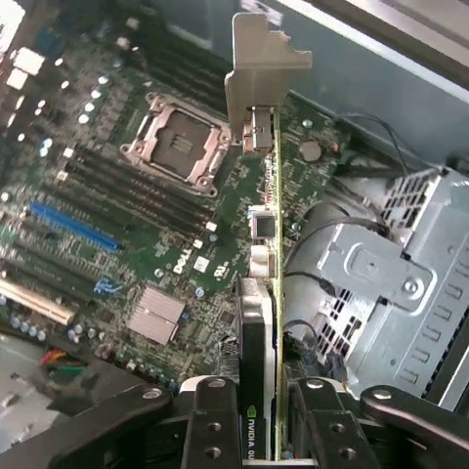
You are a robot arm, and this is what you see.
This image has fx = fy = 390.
What distance separates the motherboard @ (109, 251) from the CPU socket @ (181, 144), in centimetres? Round it. Just the number.
Answer:
12
